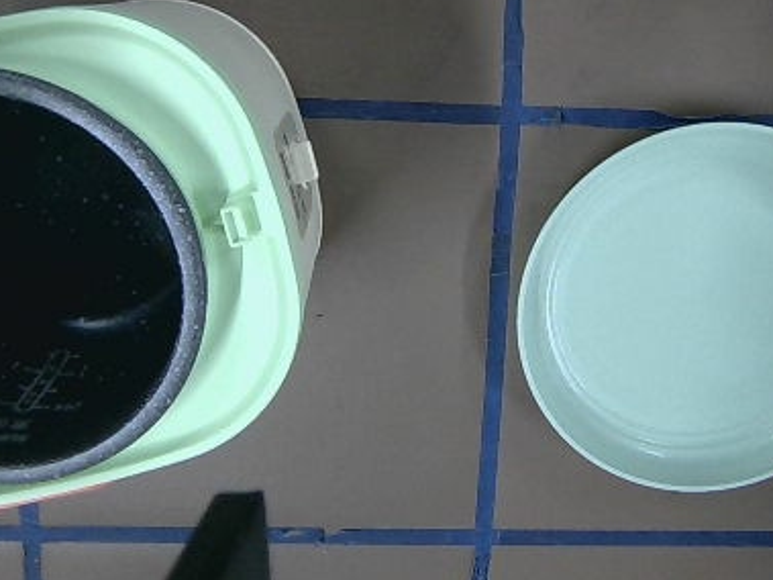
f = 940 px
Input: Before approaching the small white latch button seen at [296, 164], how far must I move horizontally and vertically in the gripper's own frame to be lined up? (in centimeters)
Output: Go 8.4 cm left and 3.9 cm up.
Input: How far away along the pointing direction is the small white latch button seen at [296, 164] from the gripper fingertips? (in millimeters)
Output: 211 mm forward.
